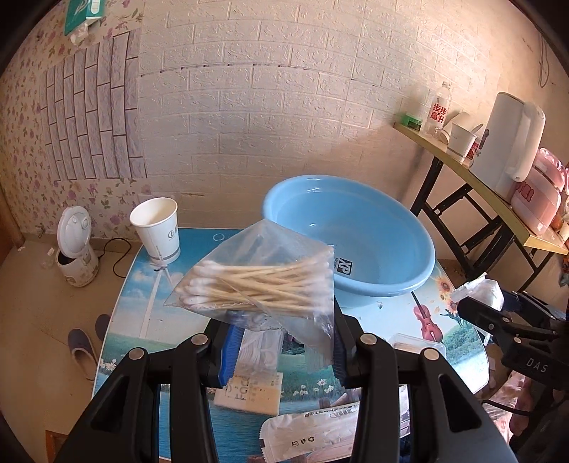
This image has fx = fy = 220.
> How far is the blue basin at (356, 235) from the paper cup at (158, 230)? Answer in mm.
335 millimetres
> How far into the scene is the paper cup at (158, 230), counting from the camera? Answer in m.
0.260 metres
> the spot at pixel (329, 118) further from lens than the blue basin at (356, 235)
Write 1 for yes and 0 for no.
1
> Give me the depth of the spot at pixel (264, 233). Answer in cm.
10.8 centimetres
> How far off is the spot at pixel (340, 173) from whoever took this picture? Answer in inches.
30.0 inches
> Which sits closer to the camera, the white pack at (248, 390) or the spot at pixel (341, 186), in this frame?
the white pack at (248, 390)
